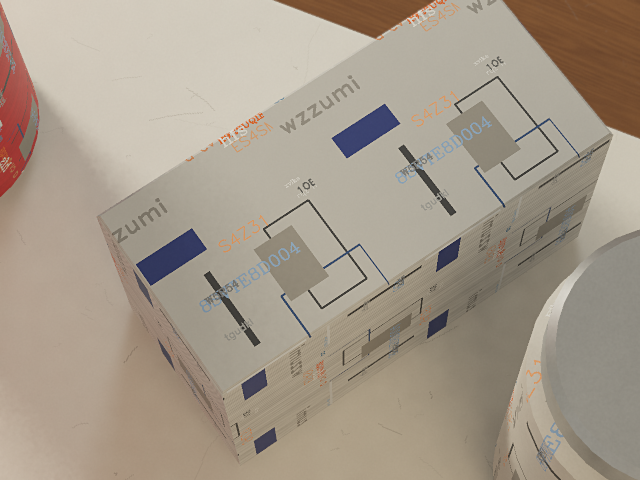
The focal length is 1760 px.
In this picture, how far from the camera is the point at (85,47)? A rough figure will do. Answer: Approx. 55 centimetres
i need the depth for the point at (509,78)
A rough figure will do. Answer: Approx. 46 centimetres
Is distance camera to the point at (89,132) smaller than 20 centimetres? Return a boolean. Answer: False
Which sits further from the lens, the box at (357,216) or the point at (32,311)? Answer: The point at (32,311)
how far apart the point at (509,78) and the box at (357,216)
A rough figure will do. Answer: Approx. 6 centimetres
Please report the distance between the lens and the point at (609,293). A rough figure will do. Answer: Approx. 39 centimetres
In this image, is the point at (184,261) over 30 centimetres away from the camera? Return a boolean. Answer: True
